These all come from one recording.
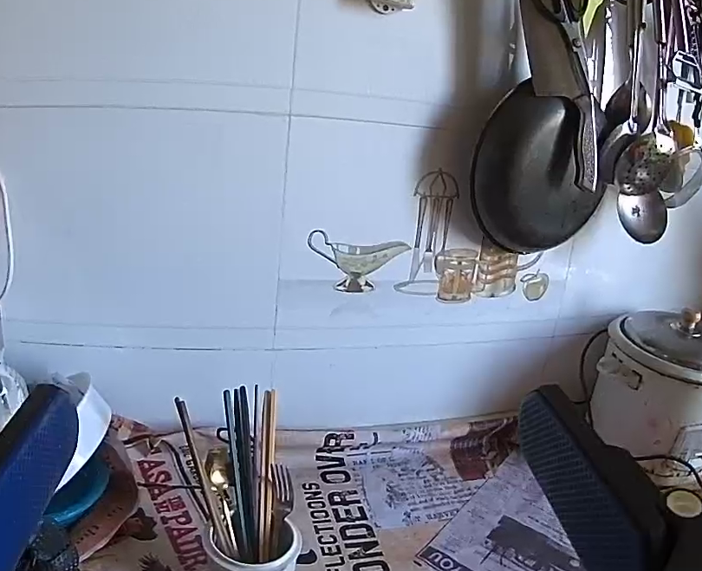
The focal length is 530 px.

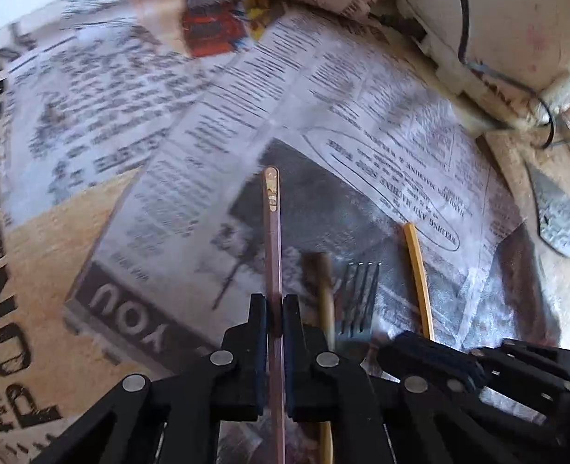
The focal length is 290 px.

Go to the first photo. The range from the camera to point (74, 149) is 53.0 centimetres.
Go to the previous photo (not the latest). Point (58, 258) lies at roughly 56.3 centimetres from the camera.
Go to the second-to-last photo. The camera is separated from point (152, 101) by 53.9 centimetres.
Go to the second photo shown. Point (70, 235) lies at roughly 11.9 centimetres from the camera.
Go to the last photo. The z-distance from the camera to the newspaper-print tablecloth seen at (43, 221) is 11.6 centimetres.
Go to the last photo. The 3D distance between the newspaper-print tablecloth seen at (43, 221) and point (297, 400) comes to 15.4 centimetres.
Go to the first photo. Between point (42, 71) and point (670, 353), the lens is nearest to point (42, 71).
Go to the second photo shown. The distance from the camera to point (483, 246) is 18.7 centimetres.
